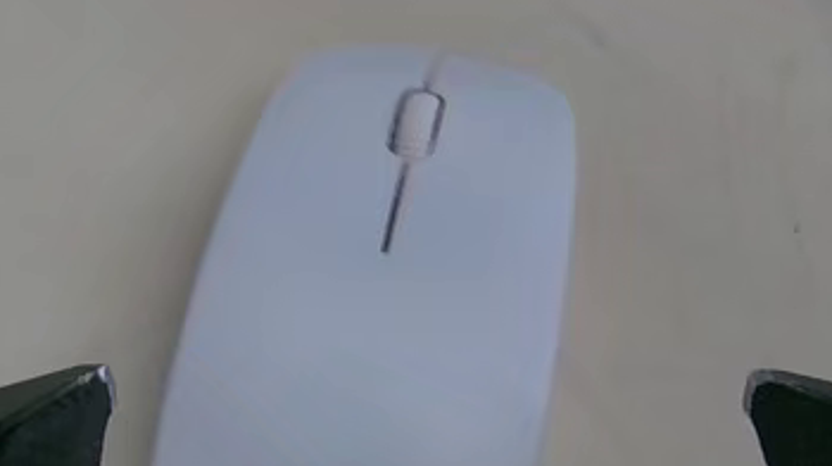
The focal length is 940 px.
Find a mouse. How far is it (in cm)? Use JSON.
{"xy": [355, 414], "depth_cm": 13.3}
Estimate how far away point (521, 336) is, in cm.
13.6
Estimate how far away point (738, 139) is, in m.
0.181
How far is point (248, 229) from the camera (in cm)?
15.5
